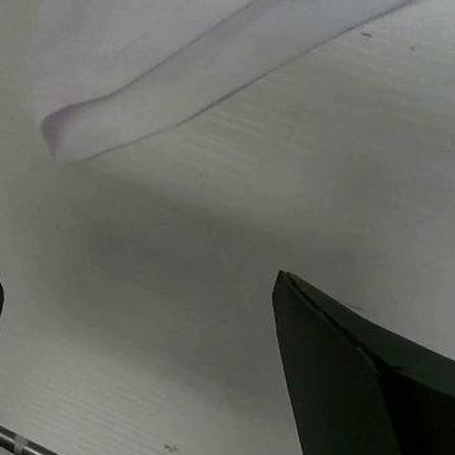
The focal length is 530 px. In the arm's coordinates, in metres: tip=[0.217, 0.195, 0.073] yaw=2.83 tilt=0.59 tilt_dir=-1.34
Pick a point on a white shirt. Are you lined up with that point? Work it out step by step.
White shirt: pixel (266, 16)
Spot straight below the gripper: (193, 213)
Error right in the image: about 0.021 m
Error up in the image: about 0.071 m
Image right, in the arm's axes = (cos(yaw), sin(yaw)) = (cos(2.83), sin(2.83)) = (-0.952, 0.307)
Image up, in the arm's axes = (-sin(yaw), cos(yaw)) = (-0.307, -0.952)
Move = error right * image right + error up * image up = 0.021 * (-0.952, 0.307) + 0.071 * (-0.307, -0.952) = (-0.042, -0.061) m
Target = tip + move = (0.217, 0.195) + (-0.042, -0.061) = (0.175, 0.134) m
Length of the move = sqrt((-0.042)^2 + (-0.061)^2) = 0.074 m
Lined up (within 0.02 m)? 0.074 >= 0.02, so no
